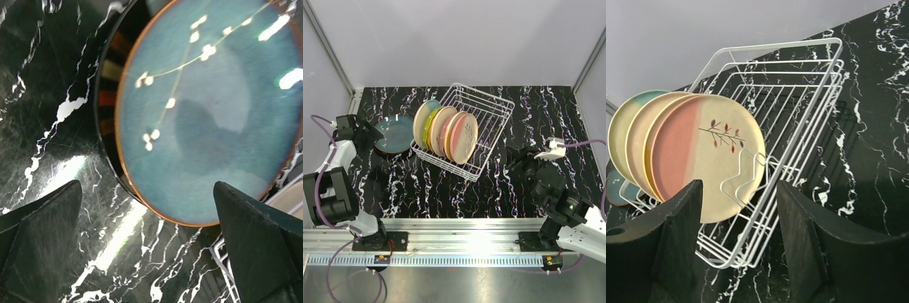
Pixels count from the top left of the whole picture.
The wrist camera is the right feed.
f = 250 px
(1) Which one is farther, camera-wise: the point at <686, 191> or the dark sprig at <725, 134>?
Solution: the dark sprig at <725, 134>
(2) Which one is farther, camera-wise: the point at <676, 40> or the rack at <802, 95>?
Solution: the point at <676, 40>
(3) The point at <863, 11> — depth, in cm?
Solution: about 59.7 centimetres
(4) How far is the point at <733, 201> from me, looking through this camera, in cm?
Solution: about 42.4 centimetres
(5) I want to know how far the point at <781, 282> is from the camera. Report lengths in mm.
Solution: about 363 millimetres
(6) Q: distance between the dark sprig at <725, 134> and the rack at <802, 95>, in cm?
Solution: about 21.9 centimetres
